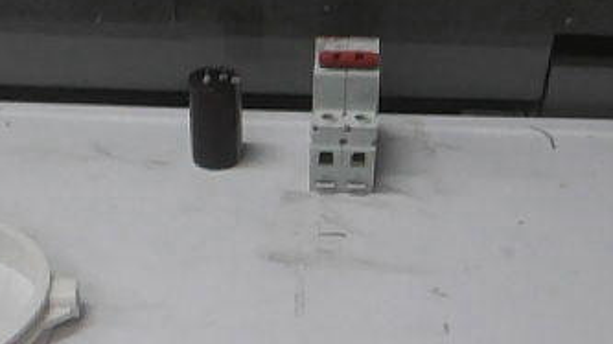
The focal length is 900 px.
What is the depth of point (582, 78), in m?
0.564
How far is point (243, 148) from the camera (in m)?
0.548
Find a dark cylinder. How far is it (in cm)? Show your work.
Pixel: (214, 87)
Opposite edges: (213, 66), (217, 167)
Size in pixels = √((217 - 213)² + (167 - 66)²) = 101 px
Real size ≈ 5.7 cm
Depth = focal length · real size / size in pixels = 900 · 5.7 / 101 = 50.8 cm
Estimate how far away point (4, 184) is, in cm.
51.8
